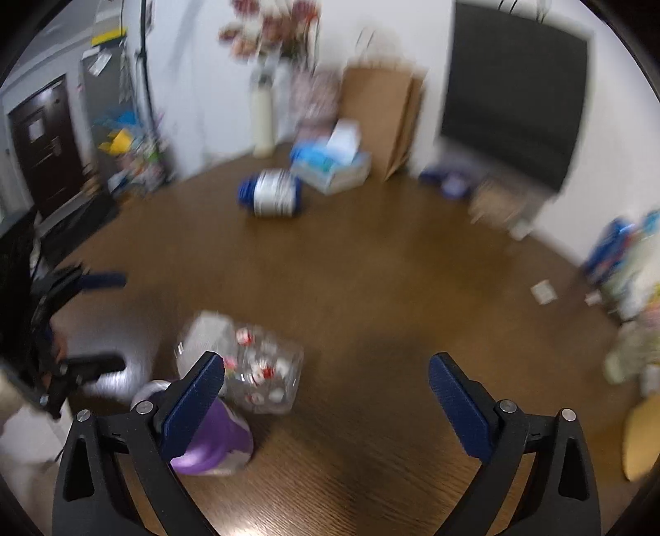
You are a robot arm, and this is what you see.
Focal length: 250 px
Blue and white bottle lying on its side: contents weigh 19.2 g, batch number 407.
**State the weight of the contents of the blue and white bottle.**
19.2 g

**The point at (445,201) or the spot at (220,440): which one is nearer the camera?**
spot at (220,440)

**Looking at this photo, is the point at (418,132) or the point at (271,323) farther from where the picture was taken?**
point at (418,132)

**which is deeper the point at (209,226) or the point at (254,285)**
point at (209,226)

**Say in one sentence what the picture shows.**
A robot gripper is held open above a brown table with assorted household items around its edges.

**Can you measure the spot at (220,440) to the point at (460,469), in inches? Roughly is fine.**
8

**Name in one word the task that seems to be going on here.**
Grasping

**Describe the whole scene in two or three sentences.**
An open black gripper with blue pads reaches over a brown tabletop, near a clear package with red and white contents and a purple and white cylindrical object. Further back are a blue and white bottle on its side, a tissue box, a brown paper bag, a vase of dried-looking flowers and a large black bag-like object against a white wall. Another black gripper is at the left, and a dark door is visible in the background.

